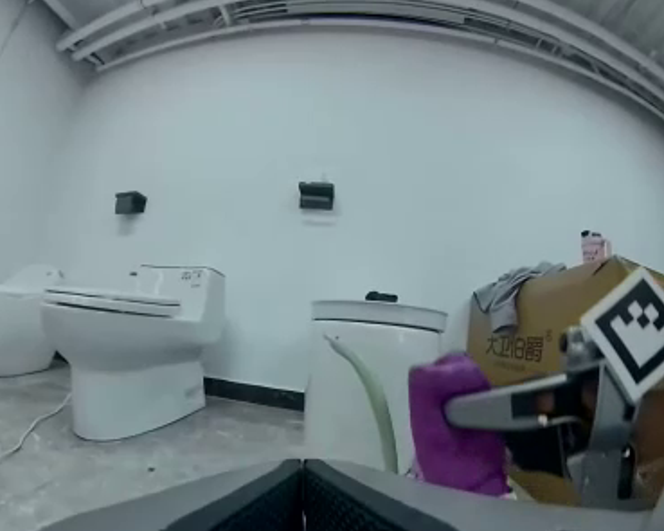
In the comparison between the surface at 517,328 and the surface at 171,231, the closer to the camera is the surface at 517,328.
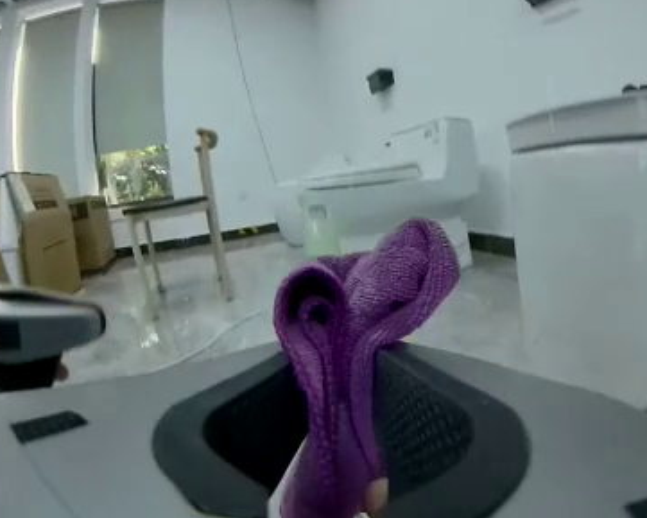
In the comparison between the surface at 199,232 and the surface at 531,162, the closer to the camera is the surface at 531,162.
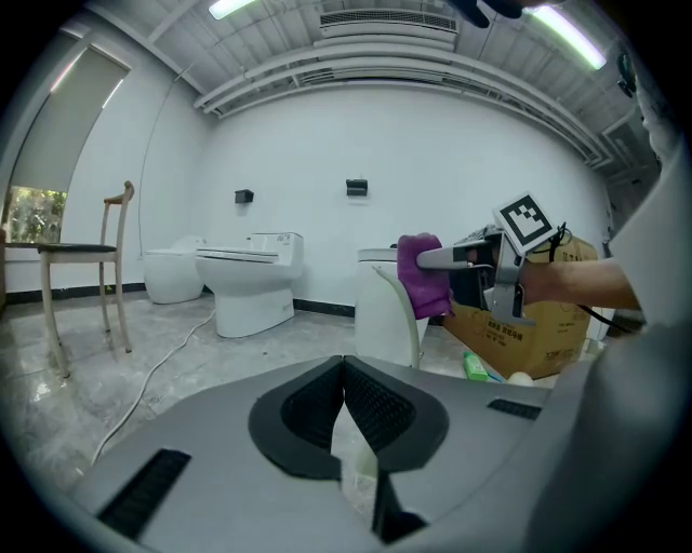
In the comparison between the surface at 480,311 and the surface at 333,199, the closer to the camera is the surface at 480,311.
